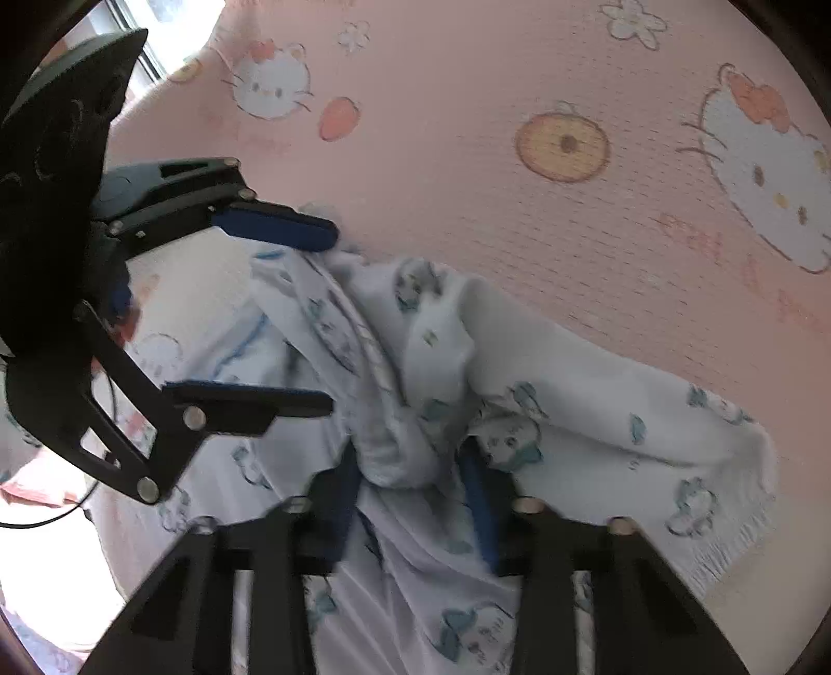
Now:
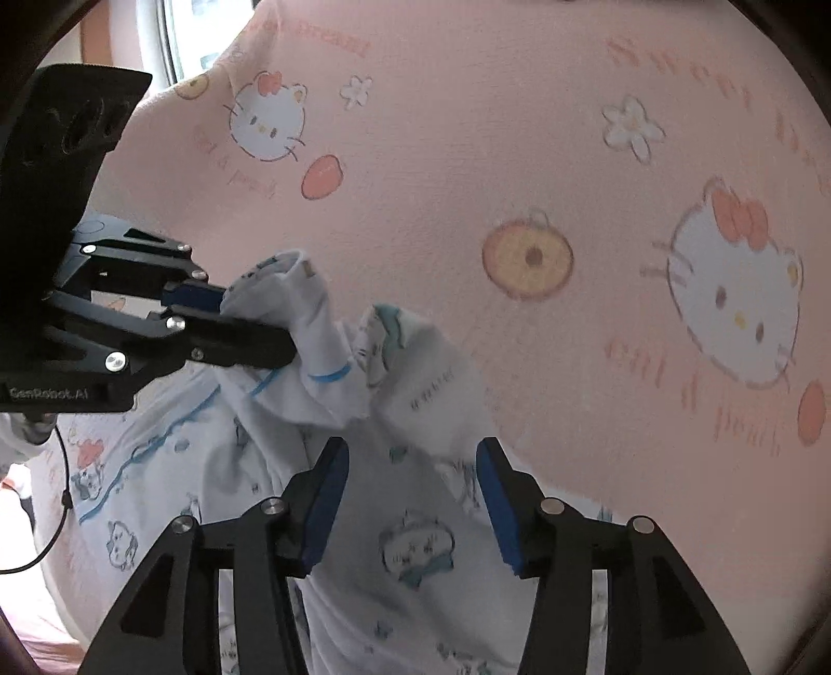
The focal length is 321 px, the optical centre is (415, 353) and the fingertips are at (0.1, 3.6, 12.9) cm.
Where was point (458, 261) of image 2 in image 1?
[493, 160]
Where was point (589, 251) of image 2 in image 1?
[621, 133]
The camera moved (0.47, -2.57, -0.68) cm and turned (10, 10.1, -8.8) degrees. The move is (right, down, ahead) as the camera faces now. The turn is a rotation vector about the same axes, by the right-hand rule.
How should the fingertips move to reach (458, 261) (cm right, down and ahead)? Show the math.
Match in image 1: (493, 160)
Lens distortion: too large to triangulate
Estimated depth ≈ 22.3 cm
Right of the camera ≈ 3.1 cm
Down from the camera ≈ -6.7 cm
From the fingertips = (right, down, depth) - fingertips = (3.1, -6.7, 22.3) - (0.1, 3.6, 12.9) = (3.0, -10.3, 9.4) cm
Would closing now pinch that exact spot? no
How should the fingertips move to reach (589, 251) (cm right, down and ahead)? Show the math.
Match in image 1: (621, 133)
Lens distortion: too large to triangulate
Estimated depth ≈ 21.1 cm
Right of the camera ≈ 13.3 cm
Down from the camera ≈ -7.9 cm
From the fingertips = (right, down, depth) - fingertips = (13.3, -7.9, 21.1) - (0.1, 3.6, 12.9) = (13.2, -11.5, 8.2) cm
Would closing now pinch that exact spot? no
